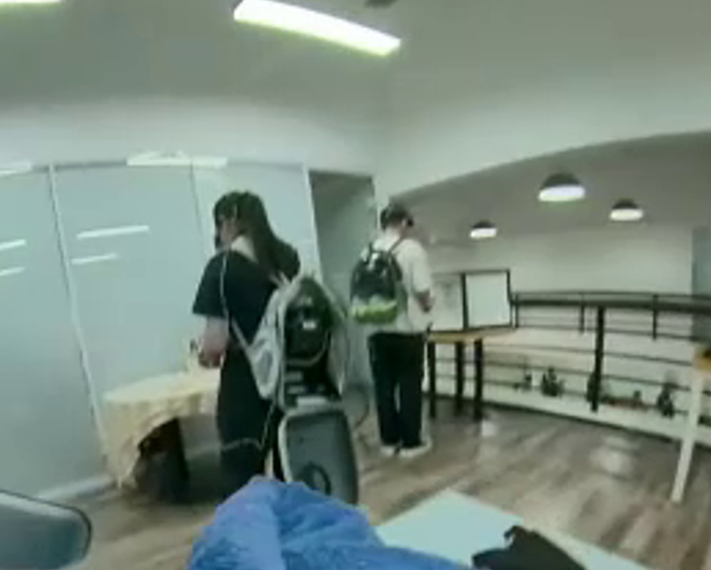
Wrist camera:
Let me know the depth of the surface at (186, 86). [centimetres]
326.9 centimetres
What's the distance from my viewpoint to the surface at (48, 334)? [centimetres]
234.0 centimetres
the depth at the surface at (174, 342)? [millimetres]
2985 millimetres
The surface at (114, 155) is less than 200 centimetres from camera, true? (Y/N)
N
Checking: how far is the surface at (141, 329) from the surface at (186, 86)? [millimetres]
2001 millimetres
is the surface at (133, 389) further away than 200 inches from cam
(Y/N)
N
